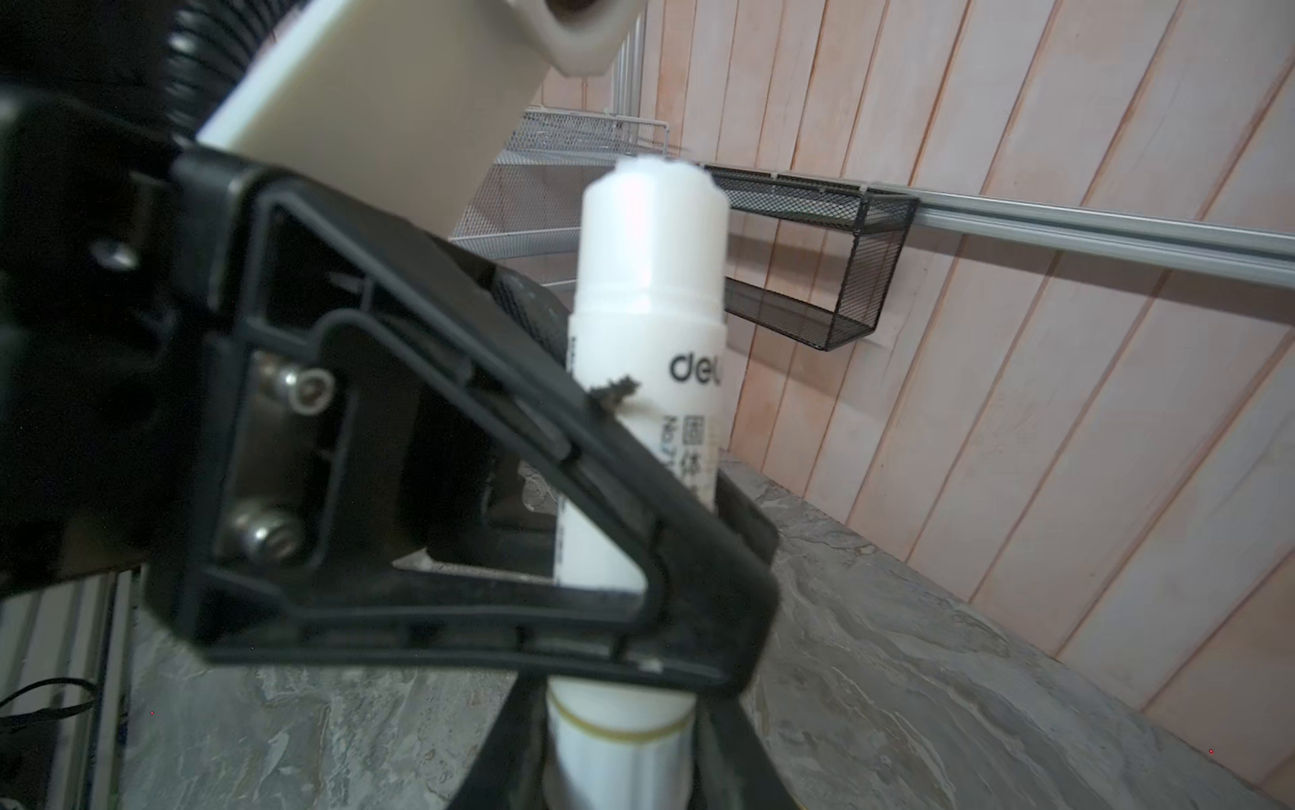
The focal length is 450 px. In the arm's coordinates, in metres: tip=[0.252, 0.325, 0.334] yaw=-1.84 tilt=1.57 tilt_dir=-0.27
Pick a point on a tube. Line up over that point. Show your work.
Tube: at (648, 281)
Spot straight below the gripper: (611, 655)
Offset right in the image ≈ 0.002 m
Offset up in the image ≈ 0.001 m
Image right, in the arm's axes = (cos(yaw), sin(yaw)) = (cos(-1.84), sin(-1.84)) = (-0.266, -0.964)
Image up, in the arm's axes = (-sin(yaw), cos(yaw)) = (0.964, -0.266)
Move = offset right × image right + offset up × image up = 0.002 × (-0.266, -0.964) + 0.001 × (0.964, -0.266) = (0.000, -0.002) m
Target = tip + move = (0.252, 0.325) + (0.000, -0.002) = (0.252, 0.323) m
Length of the move = √(0.000² + (-0.002)²) = 0.002 m
Lined up before the move (within 0.02 m)? 0.002 < 0.02, so yes
